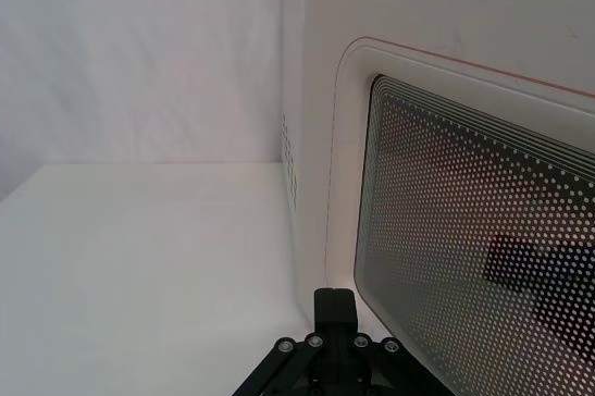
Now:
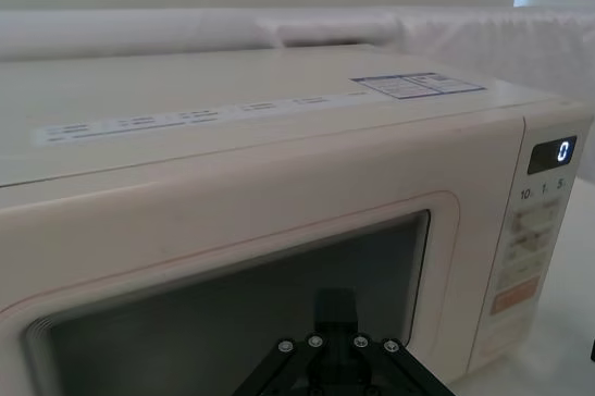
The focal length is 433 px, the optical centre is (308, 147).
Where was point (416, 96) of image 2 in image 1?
out of view
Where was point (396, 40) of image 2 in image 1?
out of view
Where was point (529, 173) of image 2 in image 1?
out of view
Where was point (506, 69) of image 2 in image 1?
out of view
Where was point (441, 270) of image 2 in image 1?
out of view
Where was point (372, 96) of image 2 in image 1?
out of view
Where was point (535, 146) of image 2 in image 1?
out of view
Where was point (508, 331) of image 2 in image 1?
out of view
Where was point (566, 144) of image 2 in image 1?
out of view
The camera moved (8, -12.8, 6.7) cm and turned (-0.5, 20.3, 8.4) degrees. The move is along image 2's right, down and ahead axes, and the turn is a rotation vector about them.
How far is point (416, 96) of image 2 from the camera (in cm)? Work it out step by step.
Match in image 1: out of view, so can't triangulate
Depth ≈ 32.1 cm
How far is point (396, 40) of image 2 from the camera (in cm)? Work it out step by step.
Match in image 1: out of view, so can't triangulate
Depth ≈ 57.8 cm
